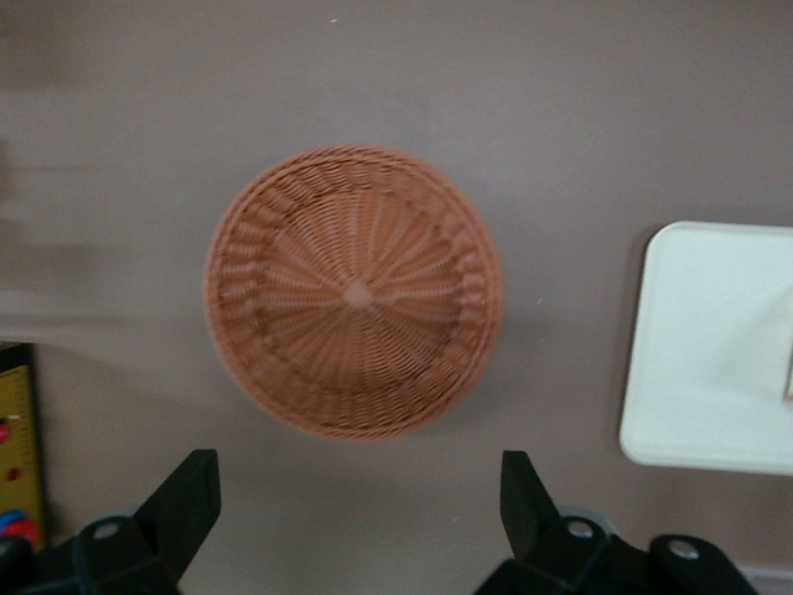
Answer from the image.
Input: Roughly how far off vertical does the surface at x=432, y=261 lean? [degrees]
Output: 83 degrees
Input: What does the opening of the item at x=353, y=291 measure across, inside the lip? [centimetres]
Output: 27.3 cm
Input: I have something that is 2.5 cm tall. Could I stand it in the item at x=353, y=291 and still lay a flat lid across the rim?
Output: yes
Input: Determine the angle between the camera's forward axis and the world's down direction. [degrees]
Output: 9 degrees
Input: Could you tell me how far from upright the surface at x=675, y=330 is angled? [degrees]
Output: 90 degrees
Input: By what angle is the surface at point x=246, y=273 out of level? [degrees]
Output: 53 degrees
